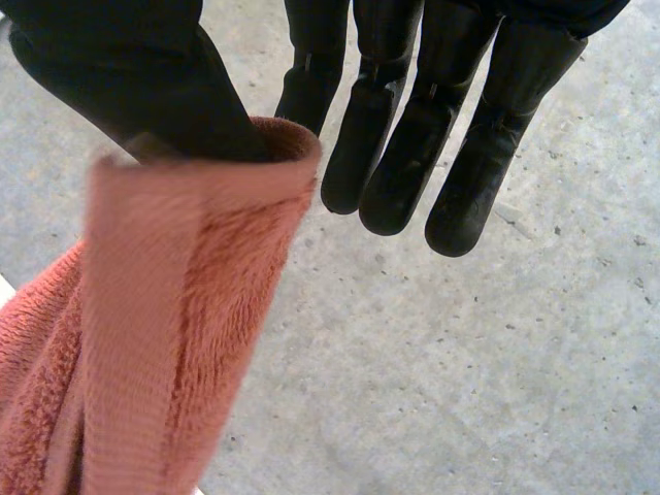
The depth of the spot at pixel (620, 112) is 58.9 centimeters.
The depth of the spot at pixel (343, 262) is 58.8 centimeters.
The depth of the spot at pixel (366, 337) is 56.6 centimeters.
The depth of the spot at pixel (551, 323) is 54.6 centimeters.
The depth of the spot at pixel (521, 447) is 52.3 centimeters.
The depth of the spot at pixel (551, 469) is 51.5 centimeters.
